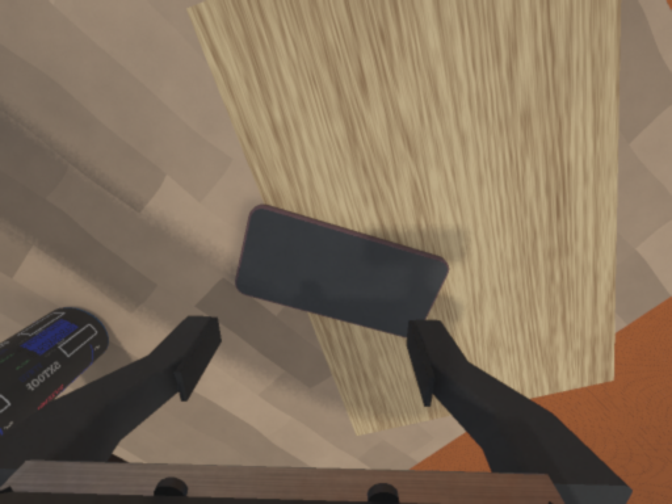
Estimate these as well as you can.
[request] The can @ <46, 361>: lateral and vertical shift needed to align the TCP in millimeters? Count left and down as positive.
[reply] 192, 81
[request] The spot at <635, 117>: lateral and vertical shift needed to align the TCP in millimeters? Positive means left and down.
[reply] -204, -75
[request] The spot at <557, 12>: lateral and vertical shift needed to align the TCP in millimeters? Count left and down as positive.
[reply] -137, -132
